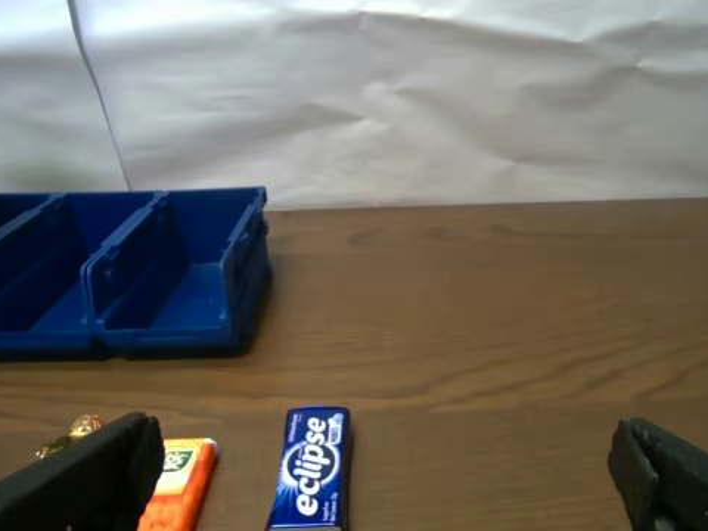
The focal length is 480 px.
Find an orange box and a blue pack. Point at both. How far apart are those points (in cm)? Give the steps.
Orange box: pixel (173, 511), depth ≈ 25.0 cm
Blue pack: pixel (310, 506), depth ≈ 24.4 cm
Offset across the image ≈ 7.3 cm
Depth offset = 25.0 − 24.4 = 0.6 cm
Total distance = √(offset across the image² + depth offset²) = √(7.3² + 0.6²) = 7.3 cm
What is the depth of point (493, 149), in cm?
59.8
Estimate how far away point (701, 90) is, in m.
0.567
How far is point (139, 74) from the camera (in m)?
0.526
